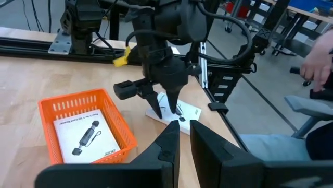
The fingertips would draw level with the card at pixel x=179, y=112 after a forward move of 27.8 cm.
